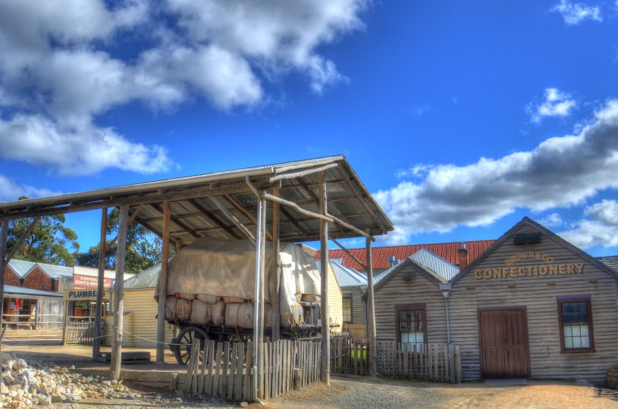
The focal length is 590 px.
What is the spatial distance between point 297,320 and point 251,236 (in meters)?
2.54

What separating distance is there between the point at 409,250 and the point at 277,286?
148 ft

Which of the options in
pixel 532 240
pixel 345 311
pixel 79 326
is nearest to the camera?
pixel 532 240

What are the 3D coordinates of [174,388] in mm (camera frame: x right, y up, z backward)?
(-2786, -3824, -12253)

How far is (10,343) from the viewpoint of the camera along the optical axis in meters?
23.6

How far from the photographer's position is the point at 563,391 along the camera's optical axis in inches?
615

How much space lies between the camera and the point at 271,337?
15.5 metres

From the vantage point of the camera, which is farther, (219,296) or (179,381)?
(219,296)

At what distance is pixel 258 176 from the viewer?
12.5 meters

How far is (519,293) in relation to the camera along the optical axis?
19407mm

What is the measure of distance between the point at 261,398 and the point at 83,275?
2740cm

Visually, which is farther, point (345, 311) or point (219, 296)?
point (345, 311)

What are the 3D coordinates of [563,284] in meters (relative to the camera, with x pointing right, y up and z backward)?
(8.41, -2.65, -18.95)

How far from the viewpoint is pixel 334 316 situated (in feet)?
106

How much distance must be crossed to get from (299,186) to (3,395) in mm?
8856

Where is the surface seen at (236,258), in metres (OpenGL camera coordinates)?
(-1.85, -1.41, -15.27)

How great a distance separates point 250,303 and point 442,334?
27.8ft

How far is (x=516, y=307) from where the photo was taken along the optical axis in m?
19.4

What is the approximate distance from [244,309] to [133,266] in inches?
1687

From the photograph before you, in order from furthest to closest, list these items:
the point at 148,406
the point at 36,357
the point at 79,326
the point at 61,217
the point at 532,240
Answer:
1. the point at 61,217
2. the point at 79,326
3. the point at 532,240
4. the point at 36,357
5. the point at 148,406

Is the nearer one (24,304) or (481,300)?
(481,300)

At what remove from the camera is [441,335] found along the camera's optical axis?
2031 cm

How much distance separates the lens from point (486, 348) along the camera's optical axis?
1953 cm
